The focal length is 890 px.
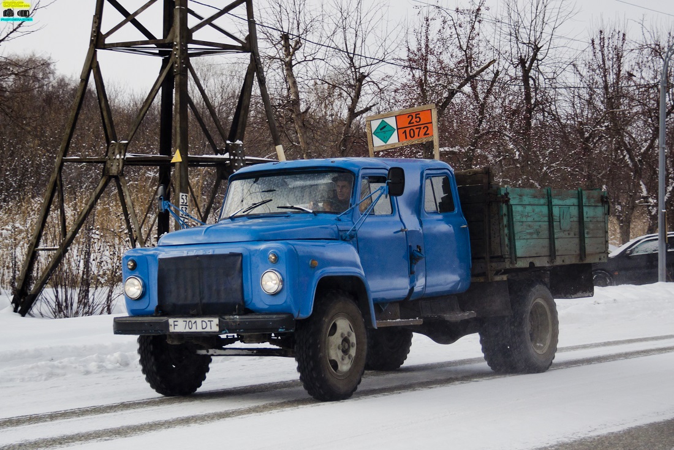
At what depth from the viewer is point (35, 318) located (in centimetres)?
1355

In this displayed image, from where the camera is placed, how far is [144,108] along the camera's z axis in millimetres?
14891

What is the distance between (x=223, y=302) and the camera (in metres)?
7.43

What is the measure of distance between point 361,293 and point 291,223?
0.90m

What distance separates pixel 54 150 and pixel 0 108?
87.7ft

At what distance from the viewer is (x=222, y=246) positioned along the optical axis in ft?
24.8

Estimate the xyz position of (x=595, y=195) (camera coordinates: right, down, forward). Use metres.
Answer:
(3.31, -0.38, 11.39)

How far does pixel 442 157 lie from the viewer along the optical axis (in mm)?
25594

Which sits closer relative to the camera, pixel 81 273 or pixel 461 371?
pixel 461 371

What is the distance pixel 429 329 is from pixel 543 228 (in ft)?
5.92

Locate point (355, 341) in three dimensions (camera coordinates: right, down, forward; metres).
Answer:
(0.16, 1.02, 7.81)

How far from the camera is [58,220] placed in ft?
58.9

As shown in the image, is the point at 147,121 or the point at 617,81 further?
the point at 147,121

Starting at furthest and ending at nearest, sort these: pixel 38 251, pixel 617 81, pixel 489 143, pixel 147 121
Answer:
pixel 147 121 > pixel 617 81 > pixel 489 143 > pixel 38 251

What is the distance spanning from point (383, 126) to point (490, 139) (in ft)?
38.4

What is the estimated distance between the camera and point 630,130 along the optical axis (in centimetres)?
3988

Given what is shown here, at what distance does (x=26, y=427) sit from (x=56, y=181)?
9.40 m

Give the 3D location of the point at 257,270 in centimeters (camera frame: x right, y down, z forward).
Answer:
(-66, 38, 729)

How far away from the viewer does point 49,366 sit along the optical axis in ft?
32.0

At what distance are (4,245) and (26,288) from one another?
7.03 feet

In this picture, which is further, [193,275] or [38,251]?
[38,251]

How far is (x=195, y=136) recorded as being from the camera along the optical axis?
47312 millimetres

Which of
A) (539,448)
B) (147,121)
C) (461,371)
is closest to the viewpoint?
(539,448)
